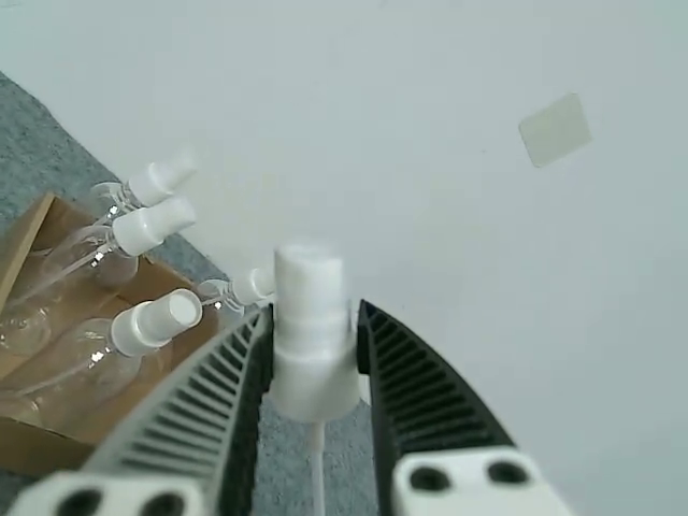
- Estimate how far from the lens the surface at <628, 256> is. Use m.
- I'd estimate 0.549 metres.
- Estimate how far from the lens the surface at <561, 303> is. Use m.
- I'd estimate 0.578 metres.
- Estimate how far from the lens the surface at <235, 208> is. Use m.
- I'd estimate 0.490 metres.
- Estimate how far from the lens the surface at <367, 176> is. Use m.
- I'd estimate 0.468 metres.
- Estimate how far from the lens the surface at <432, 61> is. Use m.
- I'd estimate 0.422 metres.
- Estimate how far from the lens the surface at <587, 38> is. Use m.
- I'd estimate 0.435 metres.
